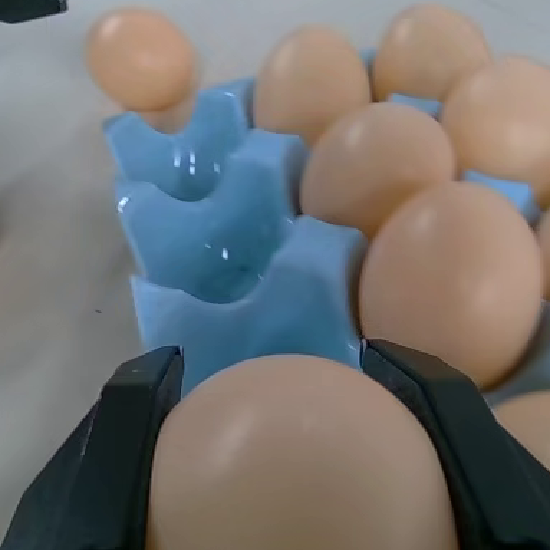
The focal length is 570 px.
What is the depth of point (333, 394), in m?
0.07
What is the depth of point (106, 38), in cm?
22.7
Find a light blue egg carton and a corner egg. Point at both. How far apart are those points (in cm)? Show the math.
Light blue egg carton: at (216, 249), depth ≈ 16.7 cm
Corner egg: at (302, 536), depth ≈ 5.8 cm
Gap across the image ≈ 4.4 cm
Depth gap = 16.7 − 5.8 = 10.9 cm
Distance = √(gap across the image² + depth gap²) = √(4.4² + 10.9²) = 11.8 cm
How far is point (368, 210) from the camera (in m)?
0.14
